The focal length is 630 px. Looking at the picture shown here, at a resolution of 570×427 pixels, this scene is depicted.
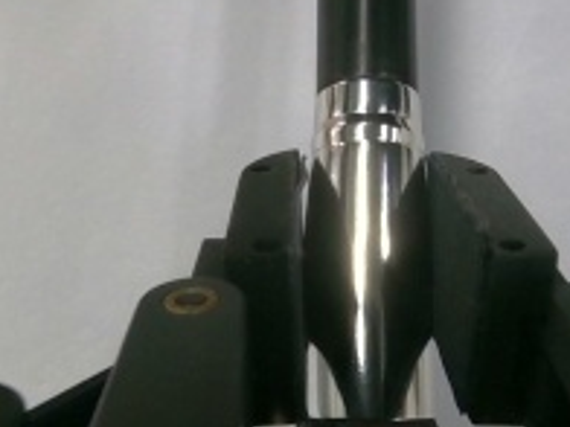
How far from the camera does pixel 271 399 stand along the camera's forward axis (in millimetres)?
86

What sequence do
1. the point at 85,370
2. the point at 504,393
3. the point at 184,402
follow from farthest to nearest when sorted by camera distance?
the point at 85,370 > the point at 504,393 > the point at 184,402

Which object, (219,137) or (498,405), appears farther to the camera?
(219,137)

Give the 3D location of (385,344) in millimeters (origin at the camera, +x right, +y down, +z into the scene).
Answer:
(15, 20, 93)

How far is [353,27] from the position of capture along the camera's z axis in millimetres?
111

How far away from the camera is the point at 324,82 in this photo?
11.2 centimetres

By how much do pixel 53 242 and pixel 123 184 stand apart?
24mm

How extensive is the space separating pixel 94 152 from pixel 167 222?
29 mm

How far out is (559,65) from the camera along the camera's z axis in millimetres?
159

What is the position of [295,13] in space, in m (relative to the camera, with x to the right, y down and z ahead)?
(0.003, -0.053, 0.174)

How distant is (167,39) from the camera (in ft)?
0.586

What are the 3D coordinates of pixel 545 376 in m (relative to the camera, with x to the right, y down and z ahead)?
(0.033, 0.021, 0.077)

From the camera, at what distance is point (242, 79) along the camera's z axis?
0.173 meters

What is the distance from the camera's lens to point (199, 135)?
0.563 feet

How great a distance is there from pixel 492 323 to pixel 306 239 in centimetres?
3.4

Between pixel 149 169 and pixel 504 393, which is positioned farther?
pixel 149 169

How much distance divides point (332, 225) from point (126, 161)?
8.9cm

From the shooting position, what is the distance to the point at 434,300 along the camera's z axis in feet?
0.321

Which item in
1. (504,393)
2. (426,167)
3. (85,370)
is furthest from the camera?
(85,370)

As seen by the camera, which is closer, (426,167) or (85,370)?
(426,167)

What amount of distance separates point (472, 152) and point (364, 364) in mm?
84

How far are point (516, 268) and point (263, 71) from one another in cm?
11.0

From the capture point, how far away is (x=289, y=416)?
87 millimetres
